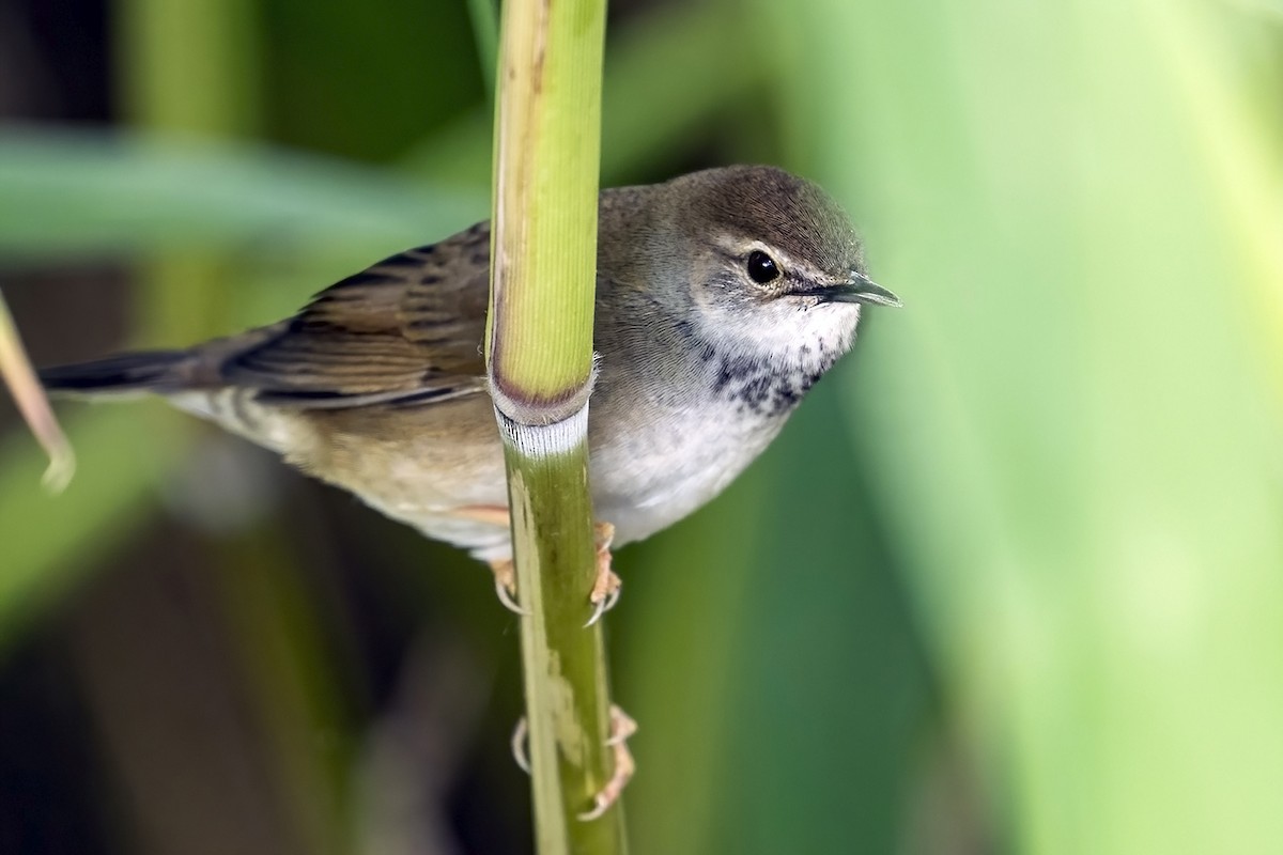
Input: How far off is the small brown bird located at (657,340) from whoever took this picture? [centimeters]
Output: Roughly 26.7 centimeters
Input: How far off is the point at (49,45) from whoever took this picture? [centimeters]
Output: Roughly 37.8 centimeters
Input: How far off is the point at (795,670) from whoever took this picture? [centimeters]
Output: Roughly 27.6 centimeters
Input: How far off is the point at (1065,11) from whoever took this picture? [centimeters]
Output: Roughly 21.6 centimeters
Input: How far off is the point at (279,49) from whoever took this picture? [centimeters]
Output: Roughly 36.1 centimeters
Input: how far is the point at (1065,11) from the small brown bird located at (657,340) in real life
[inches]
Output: Roughly 2.9 inches
